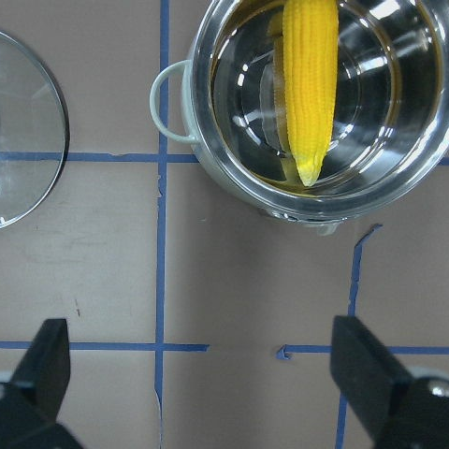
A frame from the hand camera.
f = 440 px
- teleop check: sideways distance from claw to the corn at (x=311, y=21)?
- Maybe 0.11 meters right.
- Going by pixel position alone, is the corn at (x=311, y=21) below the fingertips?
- No.
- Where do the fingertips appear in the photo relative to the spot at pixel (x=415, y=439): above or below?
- In the photo, the fingertips are above the spot at pixel (x=415, y=439).
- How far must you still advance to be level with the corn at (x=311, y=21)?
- About 0.28 meters, forward only.
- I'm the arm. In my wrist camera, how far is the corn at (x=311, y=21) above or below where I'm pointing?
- It's 0.17 meters up.
